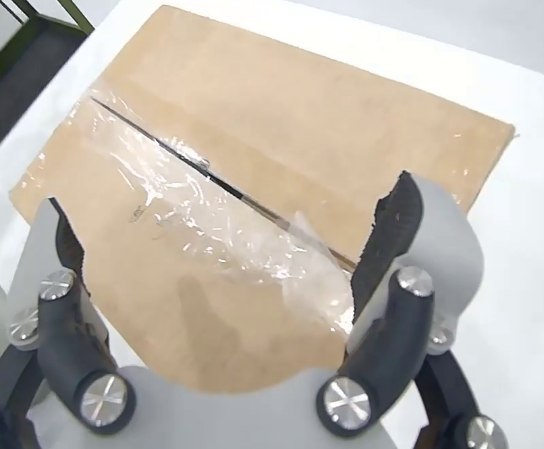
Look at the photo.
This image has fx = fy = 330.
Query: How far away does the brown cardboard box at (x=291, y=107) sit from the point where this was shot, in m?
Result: 0.22
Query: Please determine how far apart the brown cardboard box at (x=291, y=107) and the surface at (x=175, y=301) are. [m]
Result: 0.15
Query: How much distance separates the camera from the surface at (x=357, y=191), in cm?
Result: 20
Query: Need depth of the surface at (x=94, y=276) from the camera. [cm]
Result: 22
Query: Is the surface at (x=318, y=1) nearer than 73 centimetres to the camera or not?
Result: no
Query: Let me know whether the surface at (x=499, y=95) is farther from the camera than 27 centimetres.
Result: yes
